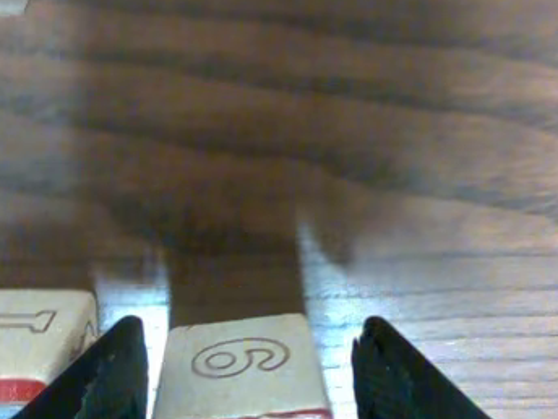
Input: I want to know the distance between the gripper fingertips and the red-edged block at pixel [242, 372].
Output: around 0.4cm
